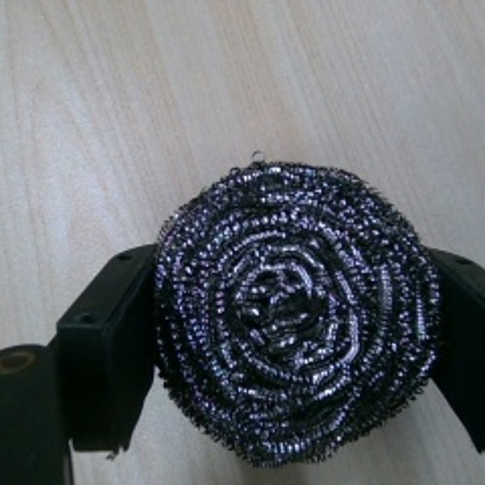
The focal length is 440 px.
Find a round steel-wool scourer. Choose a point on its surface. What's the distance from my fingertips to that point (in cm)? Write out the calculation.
Where the fingertips would meet: pixel (278, 267), depth ≈ 11.2 cm
Round steel-wool scourer: pixel (300, 296), depth ≈ 6.8 cm
Ahead = object depth - fingertip depth = 6.8 - 11.2 = -4.4 cm
Right of the fingertips ≈ 0.0 cm
Down from the fingertips ≈ 0.2 cm
Straight-line distance = √(ahead² + right² + down²) = √((-4.4)² + 0.0² + 0.2²) = 4.4 cm
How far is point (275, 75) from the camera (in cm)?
12.8
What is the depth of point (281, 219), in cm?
7.1
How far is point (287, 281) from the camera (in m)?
0.069
